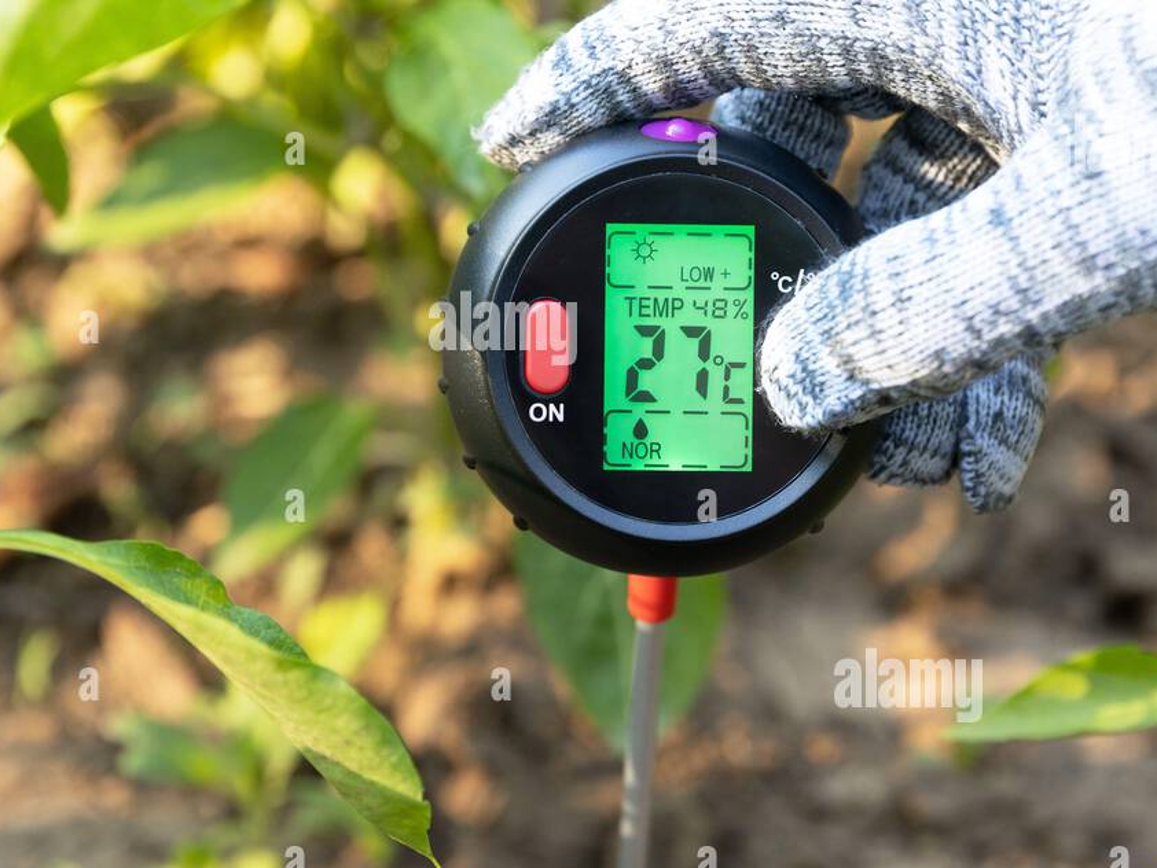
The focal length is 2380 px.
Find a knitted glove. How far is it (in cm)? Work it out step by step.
Pixel: (882, 203)
Edges: (840, 106), (1003, 507)
Size in the image = sqrt((1003 - 840)^2 + (507 - 106)^2) = 433 px
Physical size ≈ 7.0 cm
Distance from the camera = focal length * physical size / size in the image = 2380 * 7.0 / 433 = 38.5 cm
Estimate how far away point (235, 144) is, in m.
0.519
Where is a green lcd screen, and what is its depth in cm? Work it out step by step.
Pixel: (676, 346)
Edges: (675, 469), (680, 224)
Size in the image = sqrt((680 - 675)^2 + (469 - 224)^2) = 245 px
Physical size ≈ 3.7 cm
Distance from the camera = focal length * physical size / size in the image = 2380 * 3.7 / 245 = 35.9 cm
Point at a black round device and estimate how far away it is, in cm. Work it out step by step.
Pixel: (646, 348)
Edges: (646, 122), (646, 573)
Size in the image = 573 - 122 = 451 px
Physical size ≈ 6.8 cm
Distance from the camera = focal length * physical size / size in the image = 2380 * 6.8 / 451 = 35.9 cm
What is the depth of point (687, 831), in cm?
51.8
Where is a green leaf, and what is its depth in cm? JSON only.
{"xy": [253, 669], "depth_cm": 31.7}
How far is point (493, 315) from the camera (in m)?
0.358
